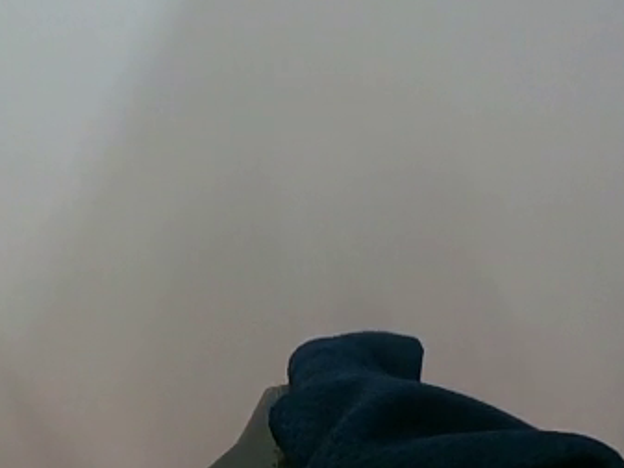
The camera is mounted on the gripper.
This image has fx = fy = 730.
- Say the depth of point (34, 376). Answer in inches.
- 19.6 inches, roughly.
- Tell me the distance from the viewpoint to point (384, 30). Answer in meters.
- That's 0.393 meters.
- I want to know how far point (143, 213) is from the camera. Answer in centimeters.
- Somewhere near 43.7 centimeters.
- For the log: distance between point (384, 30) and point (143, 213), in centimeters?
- 17.3 centimeters
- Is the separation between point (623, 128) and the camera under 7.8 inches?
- No.
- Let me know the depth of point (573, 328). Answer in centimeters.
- About 52.6 centimeters from the camera.
